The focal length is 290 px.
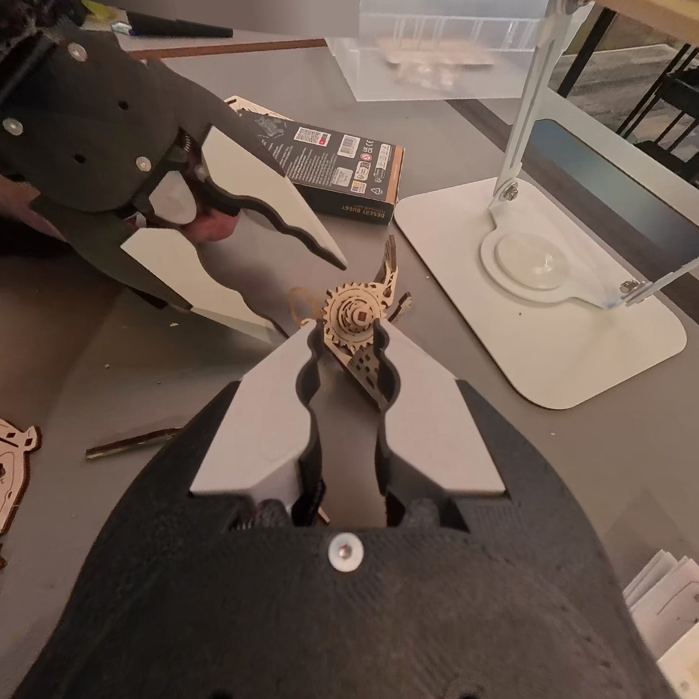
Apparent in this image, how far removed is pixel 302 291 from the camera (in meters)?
0.228

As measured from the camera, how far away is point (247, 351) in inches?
7.90

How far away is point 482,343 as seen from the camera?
0.216 metres

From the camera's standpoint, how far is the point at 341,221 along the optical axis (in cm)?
26.9

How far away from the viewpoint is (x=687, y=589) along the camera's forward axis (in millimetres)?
146

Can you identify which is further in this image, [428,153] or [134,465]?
[428,153]

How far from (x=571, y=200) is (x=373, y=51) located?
27.4cm

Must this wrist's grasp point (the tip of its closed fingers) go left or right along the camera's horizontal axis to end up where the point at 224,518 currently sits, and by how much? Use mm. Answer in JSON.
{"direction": "left", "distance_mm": 25}

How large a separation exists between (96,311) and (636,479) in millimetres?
370

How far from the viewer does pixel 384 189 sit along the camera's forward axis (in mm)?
256

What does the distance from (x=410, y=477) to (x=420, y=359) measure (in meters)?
0.046

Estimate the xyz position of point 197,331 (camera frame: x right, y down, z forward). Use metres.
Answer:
(-0.106, -0.013, 0.205)

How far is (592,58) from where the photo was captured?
7.473ft

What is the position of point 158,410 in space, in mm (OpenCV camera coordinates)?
(-116, 37, 177)

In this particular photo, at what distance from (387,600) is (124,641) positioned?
37 mm

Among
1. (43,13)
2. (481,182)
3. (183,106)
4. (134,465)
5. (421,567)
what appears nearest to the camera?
(421,567)

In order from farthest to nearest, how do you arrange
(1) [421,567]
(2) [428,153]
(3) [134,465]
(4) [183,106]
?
(2) [428,153], (3) [134,465], (4) [183,106], (1) [421,567]

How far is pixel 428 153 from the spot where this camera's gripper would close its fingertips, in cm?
28.9

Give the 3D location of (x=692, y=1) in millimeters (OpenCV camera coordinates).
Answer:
(127, -128, 108)

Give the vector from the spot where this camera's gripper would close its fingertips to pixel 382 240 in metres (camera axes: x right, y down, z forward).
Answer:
(0.029, -0.083, 0.109)

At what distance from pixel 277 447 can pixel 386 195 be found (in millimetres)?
245

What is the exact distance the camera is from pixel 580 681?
0.123ft

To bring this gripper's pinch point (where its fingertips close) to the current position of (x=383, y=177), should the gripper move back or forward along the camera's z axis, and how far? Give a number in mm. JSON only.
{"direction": "forward", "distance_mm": 112}

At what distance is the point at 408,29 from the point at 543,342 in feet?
1.204

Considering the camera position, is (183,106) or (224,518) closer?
(224,518)

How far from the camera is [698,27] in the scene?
4.31 inches

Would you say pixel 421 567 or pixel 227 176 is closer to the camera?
pixel 421 567
